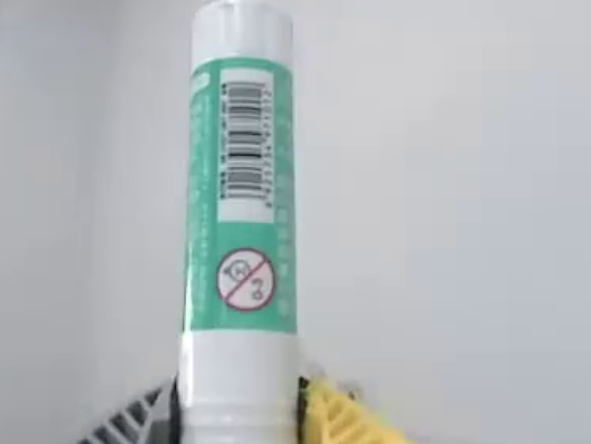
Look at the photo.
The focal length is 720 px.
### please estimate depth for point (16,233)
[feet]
4.6 feet

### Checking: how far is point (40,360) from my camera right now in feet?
4.7 feet

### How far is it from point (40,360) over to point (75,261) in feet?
0.7 feet

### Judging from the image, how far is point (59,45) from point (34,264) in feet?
1.5 feet

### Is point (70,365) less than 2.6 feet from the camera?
no

